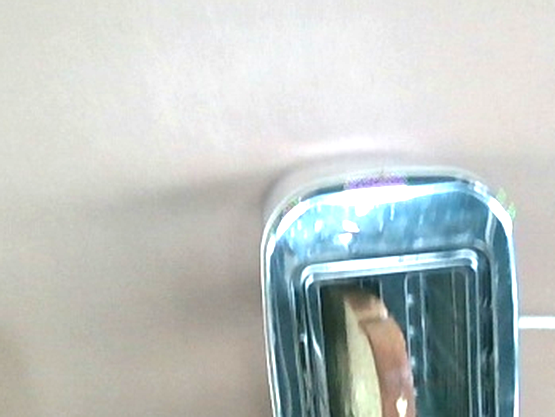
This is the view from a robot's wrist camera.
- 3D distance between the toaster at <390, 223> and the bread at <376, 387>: 95 mm
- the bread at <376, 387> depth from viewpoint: 326 mm
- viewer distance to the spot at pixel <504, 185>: 539 mm
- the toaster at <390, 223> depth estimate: 358 mm
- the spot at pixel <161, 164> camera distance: 535 mm
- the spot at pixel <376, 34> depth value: 523 mm
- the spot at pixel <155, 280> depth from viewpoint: 547 mm
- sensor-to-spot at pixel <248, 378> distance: 558 mm
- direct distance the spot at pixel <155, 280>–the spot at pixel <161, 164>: 101 mm
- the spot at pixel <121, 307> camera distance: 550 mm
